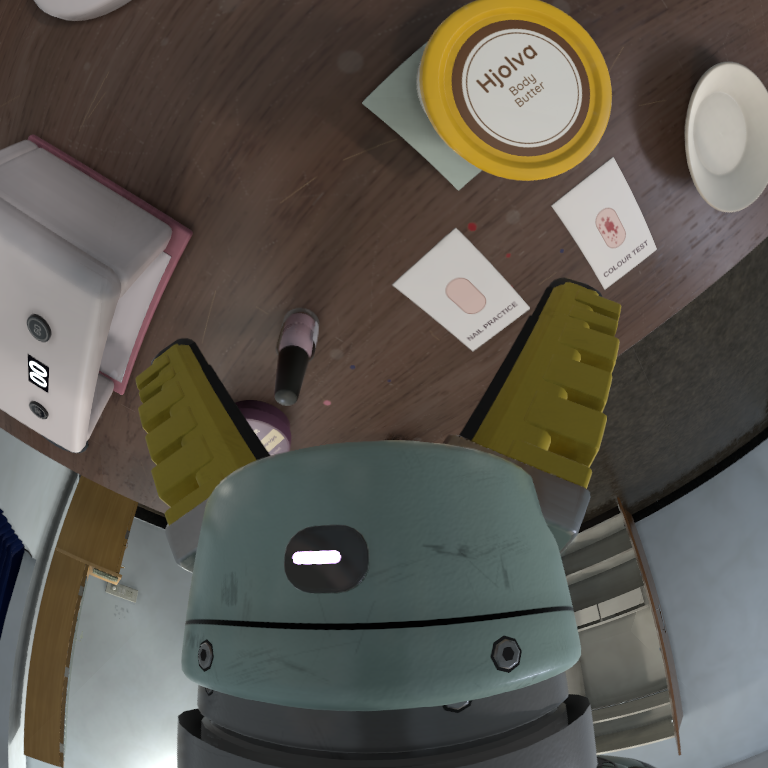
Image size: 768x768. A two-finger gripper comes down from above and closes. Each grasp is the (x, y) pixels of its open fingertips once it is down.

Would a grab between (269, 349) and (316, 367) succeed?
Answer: Yes

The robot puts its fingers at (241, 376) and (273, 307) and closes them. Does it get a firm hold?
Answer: No

